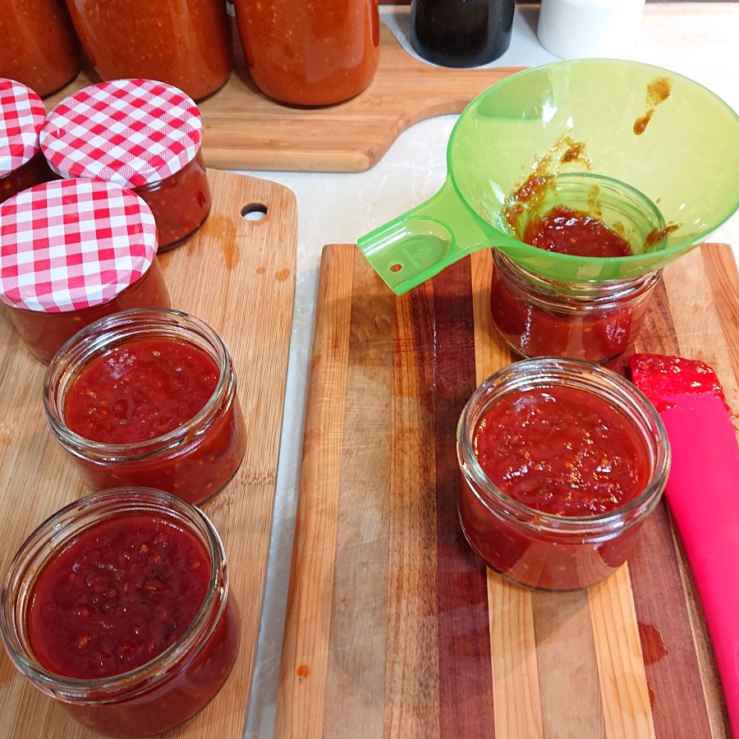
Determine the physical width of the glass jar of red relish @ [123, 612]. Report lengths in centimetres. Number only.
9
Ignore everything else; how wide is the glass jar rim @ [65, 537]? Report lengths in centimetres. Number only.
8
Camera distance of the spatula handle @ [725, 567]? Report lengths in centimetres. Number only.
37
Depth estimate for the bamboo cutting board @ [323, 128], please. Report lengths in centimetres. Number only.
55
